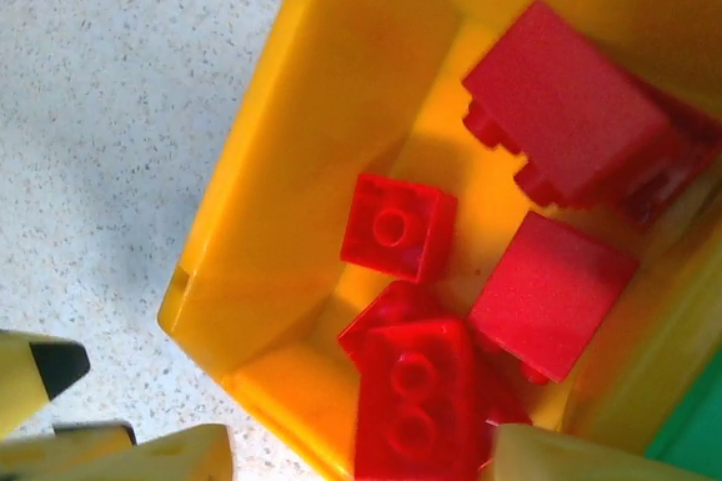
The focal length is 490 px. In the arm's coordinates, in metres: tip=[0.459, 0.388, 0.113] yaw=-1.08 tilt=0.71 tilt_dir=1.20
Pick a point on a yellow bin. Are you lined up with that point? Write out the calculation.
Yellow bin: at (355, 93)
Spot straight below the gripper: (438, 404)
Offset right in the image ≈ -0.024 m
Offset up in the image ≈ 0.090 m
Image right, in the arm's axes = (cos(yaw), sin(yaw)) = (cos(-1.08), sin(-1.08)) = (0.471, -0.882)
Image up, in the arm's axes = (-sin(yaw), cos(yaw)) = (0.882, 0.471)
Move = offset right × image right + offset up × image up = -0.024 × (0.471, -0.882) + 0.090 × (0.882, 0.471) = (0.068, 0.064) m
New position = tip + move = (0.459, 0.388) + (0.068, 0.064) = (0.527, 0.452) m
Length of the move = √(0.068² + 0.064²) = 0.093 m
Lined up (within 0.02 m)? 0.093 ≥ 0.02, so no
